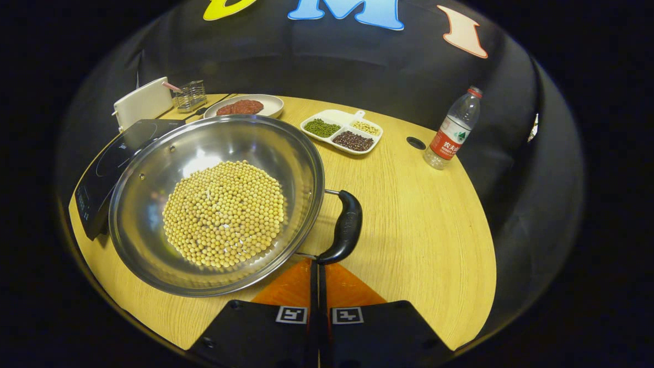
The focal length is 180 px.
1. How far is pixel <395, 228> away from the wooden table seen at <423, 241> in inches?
2.0 inches
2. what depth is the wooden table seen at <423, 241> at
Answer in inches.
8.4 inches
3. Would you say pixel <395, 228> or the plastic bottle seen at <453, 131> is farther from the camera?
The plastic bottle seen at <453, 131>
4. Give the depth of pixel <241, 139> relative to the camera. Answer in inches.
9.8 inches
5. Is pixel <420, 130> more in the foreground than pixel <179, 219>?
No
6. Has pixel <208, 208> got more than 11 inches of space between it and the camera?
No
